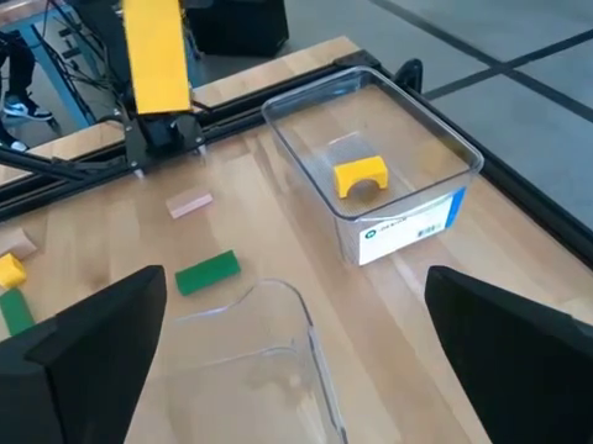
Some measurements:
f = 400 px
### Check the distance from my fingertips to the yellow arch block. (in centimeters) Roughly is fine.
approximately 41 cm

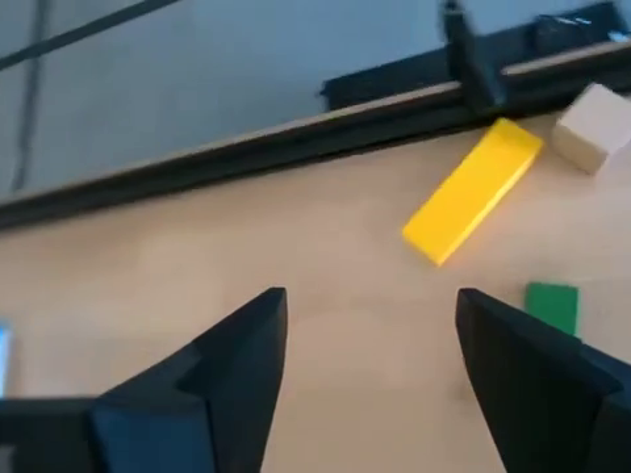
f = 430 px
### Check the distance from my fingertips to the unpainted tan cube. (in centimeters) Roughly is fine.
approximately 18 cm

